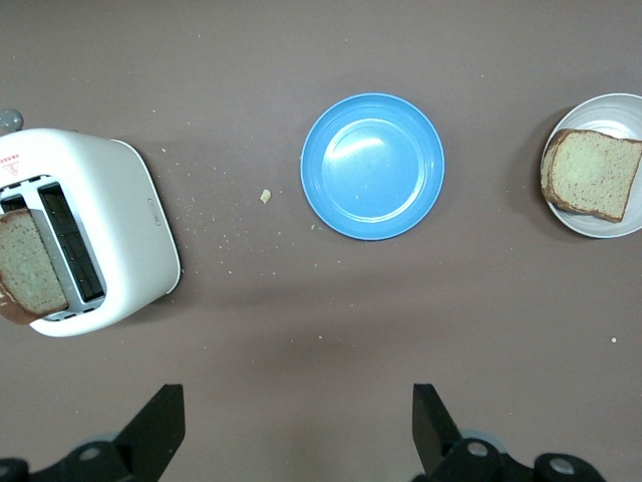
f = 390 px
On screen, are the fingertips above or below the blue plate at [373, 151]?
below

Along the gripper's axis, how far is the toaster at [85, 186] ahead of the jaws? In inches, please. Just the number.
9.7

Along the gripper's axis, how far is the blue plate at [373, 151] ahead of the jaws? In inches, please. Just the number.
15.5

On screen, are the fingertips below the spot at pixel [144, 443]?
no

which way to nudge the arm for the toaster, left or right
left

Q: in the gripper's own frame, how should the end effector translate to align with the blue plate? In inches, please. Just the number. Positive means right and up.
3.1, 6.3

